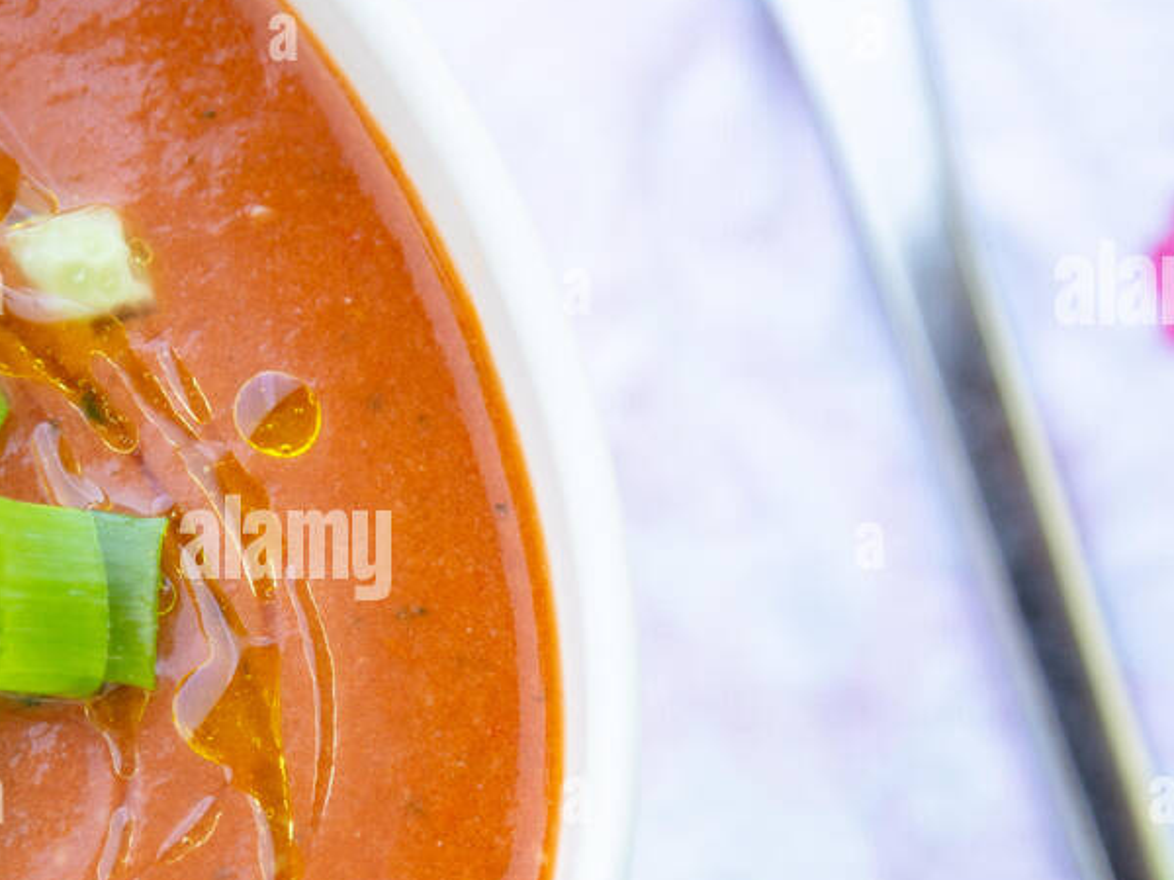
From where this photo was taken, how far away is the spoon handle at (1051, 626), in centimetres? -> About 22.9 cm from the camera.
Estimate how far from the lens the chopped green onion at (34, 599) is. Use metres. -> Its depth is about 0.189 m.
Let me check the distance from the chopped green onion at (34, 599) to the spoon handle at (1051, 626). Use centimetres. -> Around 8.4 cm.
